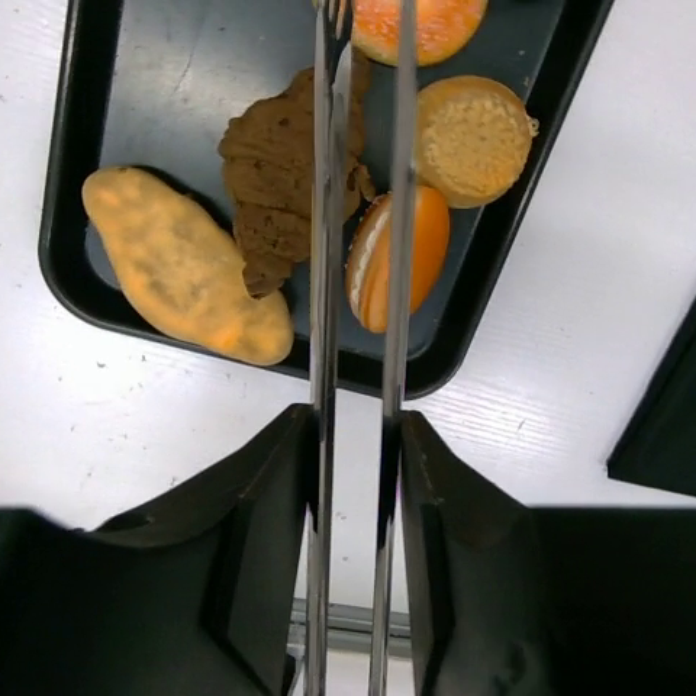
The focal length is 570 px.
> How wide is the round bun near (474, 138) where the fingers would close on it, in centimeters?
Roughly 5.8 centimeters.
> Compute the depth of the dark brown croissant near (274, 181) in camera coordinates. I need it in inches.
10.1 inches from the camera.
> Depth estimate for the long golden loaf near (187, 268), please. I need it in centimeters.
I'd say 28.7 centimeters.
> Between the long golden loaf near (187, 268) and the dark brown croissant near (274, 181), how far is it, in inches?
Straight line: 2.7 inches.
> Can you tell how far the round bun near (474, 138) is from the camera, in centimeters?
The camera is 27.7 centimeters from the round bun near (474, 138).
